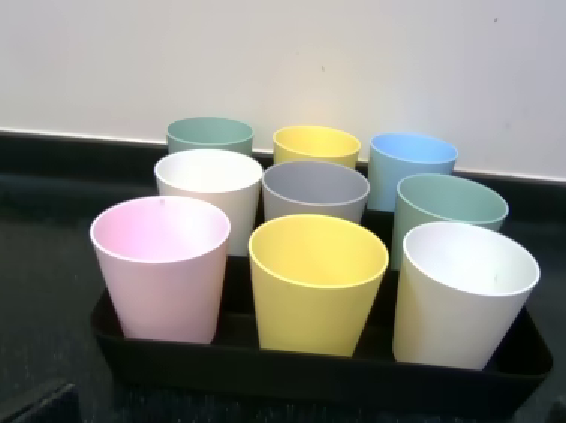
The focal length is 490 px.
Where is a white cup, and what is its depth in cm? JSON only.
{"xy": [470, 271], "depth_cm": 29.7}
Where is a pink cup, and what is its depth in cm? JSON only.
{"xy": [157, 233], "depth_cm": 29.7}
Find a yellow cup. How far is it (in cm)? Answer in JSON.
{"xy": [318, 254], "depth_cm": 29.4}
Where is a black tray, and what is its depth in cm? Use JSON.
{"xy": [225, 366], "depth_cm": 26.7}
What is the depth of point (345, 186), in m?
0.360
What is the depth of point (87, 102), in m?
0.479
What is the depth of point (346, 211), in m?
0.322
